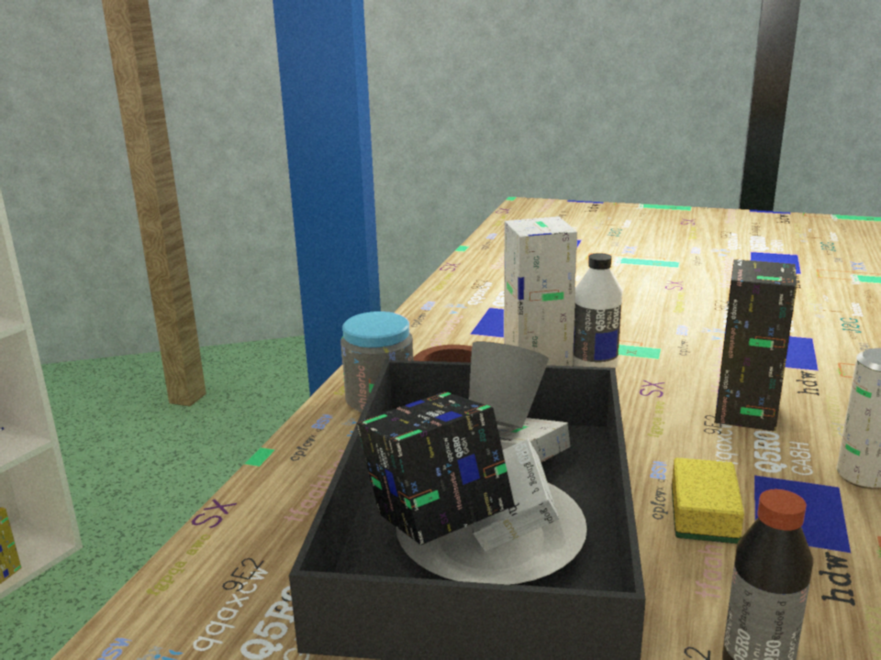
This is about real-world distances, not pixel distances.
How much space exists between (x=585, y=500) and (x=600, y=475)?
0.166ft

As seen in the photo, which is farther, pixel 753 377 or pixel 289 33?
pixel 289 33

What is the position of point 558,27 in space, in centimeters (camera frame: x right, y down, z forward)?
(45.2, -115.9, 328.3)

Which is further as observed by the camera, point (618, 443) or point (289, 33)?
point (289, 33)

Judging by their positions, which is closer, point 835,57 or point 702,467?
point 702,467

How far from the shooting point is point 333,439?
96.8 cm

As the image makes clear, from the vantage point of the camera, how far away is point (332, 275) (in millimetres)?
2100

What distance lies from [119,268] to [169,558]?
8.850 feet

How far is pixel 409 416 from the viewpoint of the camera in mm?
738

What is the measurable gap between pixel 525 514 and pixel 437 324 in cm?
55.4

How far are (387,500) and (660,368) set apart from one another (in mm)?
510

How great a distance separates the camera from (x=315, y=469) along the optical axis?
91.0 cm

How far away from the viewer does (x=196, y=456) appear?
266.7 centimetres

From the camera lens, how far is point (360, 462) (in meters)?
0.840

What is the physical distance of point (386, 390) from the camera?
96.6 cm

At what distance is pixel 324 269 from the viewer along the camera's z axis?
2.101 m

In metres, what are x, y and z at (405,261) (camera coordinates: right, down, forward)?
(-0.145, -0.280, 3.503)
